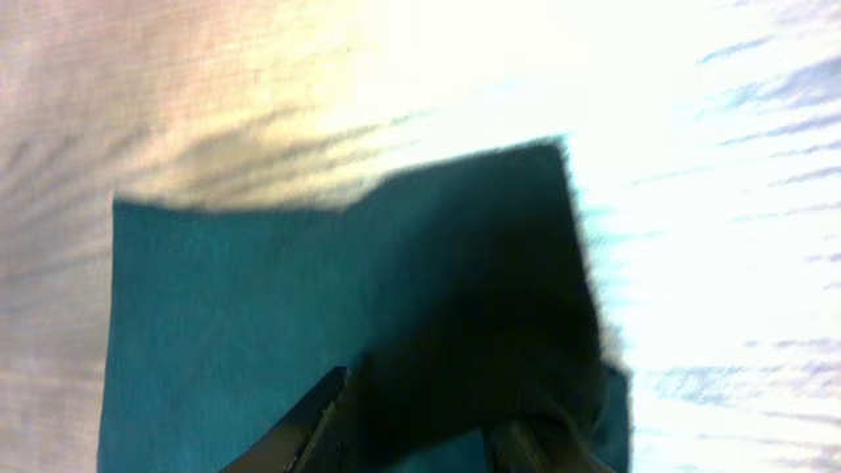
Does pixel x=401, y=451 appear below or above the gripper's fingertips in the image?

below

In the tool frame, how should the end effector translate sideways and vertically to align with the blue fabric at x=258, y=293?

67 millimeters left, 25 millimeters down

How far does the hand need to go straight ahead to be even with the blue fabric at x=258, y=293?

79 millimeters

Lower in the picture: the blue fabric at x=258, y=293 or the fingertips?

the fingertips

